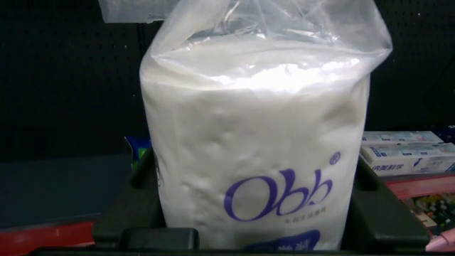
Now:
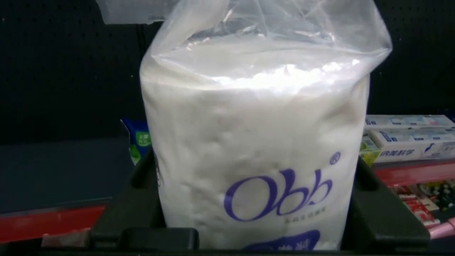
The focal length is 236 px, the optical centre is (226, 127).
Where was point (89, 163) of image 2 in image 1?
[89, 179]
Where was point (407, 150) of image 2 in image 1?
[396, 165]
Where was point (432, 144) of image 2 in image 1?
[420, 159]
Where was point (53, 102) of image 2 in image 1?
[56, 119]
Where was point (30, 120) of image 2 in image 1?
[33, 137]
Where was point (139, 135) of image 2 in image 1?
[142, 151]
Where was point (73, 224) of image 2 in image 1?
[71, 239]
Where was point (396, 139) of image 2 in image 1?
[385, 154]
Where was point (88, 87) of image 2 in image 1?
[90, 105]
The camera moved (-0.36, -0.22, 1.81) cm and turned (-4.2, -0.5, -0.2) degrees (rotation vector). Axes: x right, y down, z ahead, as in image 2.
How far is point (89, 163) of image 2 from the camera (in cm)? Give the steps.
Same point in image 1: (89, 179)
Lens distortion: small
Without the rotation = (89, 179) rotated by (4.2, 0.5, 0.2) degrees = (93, 160)
Shift in x = 93 - 89 = 4 px, too small to triangulate
Estimated depth ~ 39.7 cm
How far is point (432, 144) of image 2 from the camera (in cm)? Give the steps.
Same point in image 1: (420, 159)
Lens distortion: small
Without the rotation = (420, 159) rotated by (4.2, 0.5, 0.2) degrees = (422, 142)
Shift in x = 422 - 432 = -10 px
Pixels from centre = 422 - 226 = 196 px
Depth = (focal length * move right - pixels from centre * move ahead) / shift = (236 * (-0.36) - 196 * 1.81) / (-10) = (-84.96 - 354.76) / (-10) = -439.72 / (-10) = 44.0 cm
